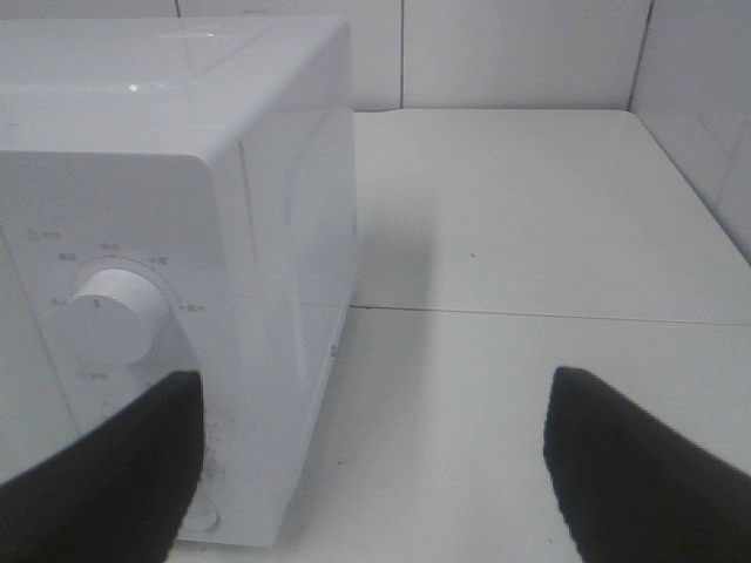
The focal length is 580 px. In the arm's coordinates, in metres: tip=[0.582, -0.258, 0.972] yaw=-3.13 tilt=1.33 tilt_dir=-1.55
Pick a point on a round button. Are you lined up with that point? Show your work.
Round button: pixel (119, 311)
Going straight down, the gripper lands: below the image
Offset right in the image ≈ -0.099 m
Offset up in the image ≈ 0.099 m
Image right, in the arm's axes = (cos(yaw), sin(yaw)) = (cos(-3.13), sin(-3.13)) = (-1.000, -0.012)
Image up, in the arm's axes = (-sin(yaw), cos(yaw)) = (0.012, -1.000)
Move = offset right × image right + offset up × image up = -0.099 × (-1.000, -0.012) + 0.099 × (0.012, -1.000) = (0.100, -0.098) m
Target = tip + move = (0.582, -0.258) + (0.100, -0.098) = (0.682, -0.356) m
Distance to move = √(0.100² + (-0.098)²) = 0.140 m
Lined up (within 0.02 m)? 0.140 ≥ 0.02, so no
